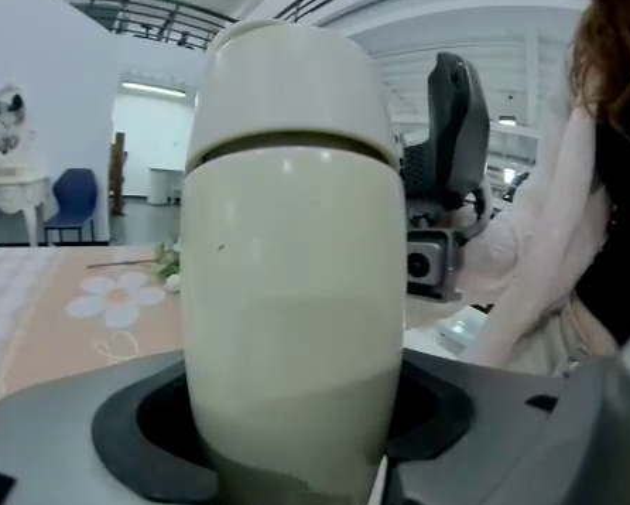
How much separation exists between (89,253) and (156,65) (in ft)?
12.753

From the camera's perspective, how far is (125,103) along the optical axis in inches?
96.85

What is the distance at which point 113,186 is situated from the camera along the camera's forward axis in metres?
2.333

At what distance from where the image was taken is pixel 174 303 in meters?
0.325

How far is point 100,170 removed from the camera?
131.0 cm

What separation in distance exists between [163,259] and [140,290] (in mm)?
77

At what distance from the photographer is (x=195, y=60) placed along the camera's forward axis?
7.835 feet

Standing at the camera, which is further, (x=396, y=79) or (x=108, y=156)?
(x=396, y=79)

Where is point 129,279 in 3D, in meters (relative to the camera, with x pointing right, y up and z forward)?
(-0.369, -0.059, 0.333)

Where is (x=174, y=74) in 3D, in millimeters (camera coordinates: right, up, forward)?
(-2185, 2885, 2329)

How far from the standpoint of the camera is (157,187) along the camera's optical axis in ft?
11.180

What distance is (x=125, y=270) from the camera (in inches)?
13.73

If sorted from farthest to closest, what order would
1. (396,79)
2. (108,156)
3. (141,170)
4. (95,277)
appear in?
(141,170), (396,79), (108,156), (95,277)

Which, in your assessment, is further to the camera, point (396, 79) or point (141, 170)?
point (141, 170)

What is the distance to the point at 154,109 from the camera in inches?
114.69

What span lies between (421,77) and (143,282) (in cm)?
319.0

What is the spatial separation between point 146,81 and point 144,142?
1176 mm
